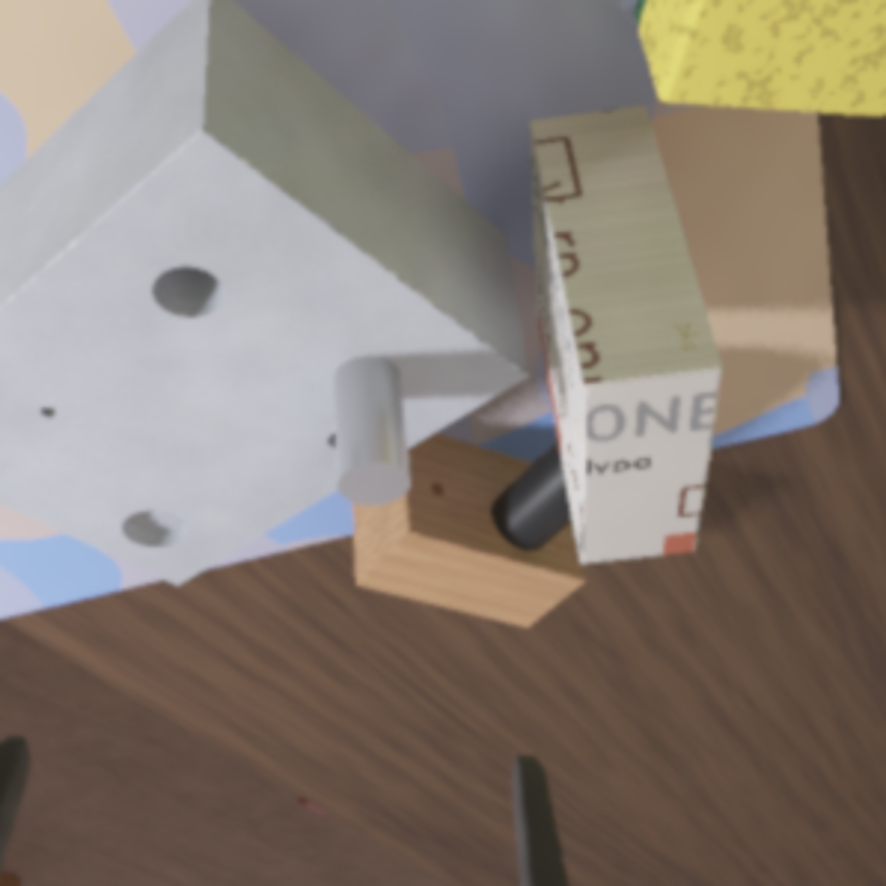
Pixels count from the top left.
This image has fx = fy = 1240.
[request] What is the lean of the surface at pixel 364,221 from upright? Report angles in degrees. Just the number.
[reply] 0
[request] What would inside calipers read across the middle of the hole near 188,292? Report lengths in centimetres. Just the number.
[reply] 1.8
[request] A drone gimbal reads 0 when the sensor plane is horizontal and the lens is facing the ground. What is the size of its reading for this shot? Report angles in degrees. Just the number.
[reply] 52
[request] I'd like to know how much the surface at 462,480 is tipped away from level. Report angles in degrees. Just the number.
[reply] 90
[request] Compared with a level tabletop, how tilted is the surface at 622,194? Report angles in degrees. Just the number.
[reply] 90
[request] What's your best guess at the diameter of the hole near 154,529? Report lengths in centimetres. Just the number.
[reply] 2.1
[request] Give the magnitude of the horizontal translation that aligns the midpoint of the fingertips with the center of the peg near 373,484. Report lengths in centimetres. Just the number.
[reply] 12.5
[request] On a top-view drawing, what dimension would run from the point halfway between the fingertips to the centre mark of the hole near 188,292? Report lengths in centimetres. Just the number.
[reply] 9.2
